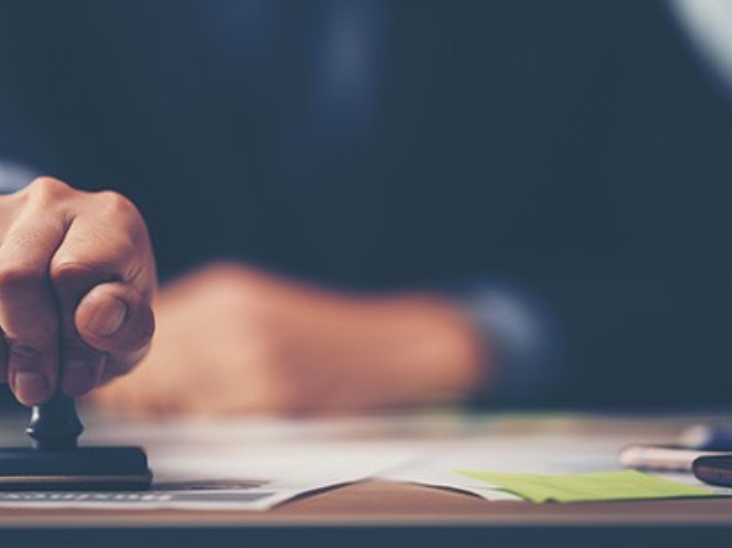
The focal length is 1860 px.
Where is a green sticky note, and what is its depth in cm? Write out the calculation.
Pixel: (588, 486)
Opposite edges: (456, 472), (718, 495)
Apparent size = √((718 - 456)² + (495 - 472)²) = 263 px
Actual size ≈ 11.0 cm
Distance = focal length · actual size / apparent size = 1860 · 11.0 / 263 = 77.8 cm
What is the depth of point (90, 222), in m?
0.84
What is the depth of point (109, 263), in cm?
81.7
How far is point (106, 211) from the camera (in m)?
0.85
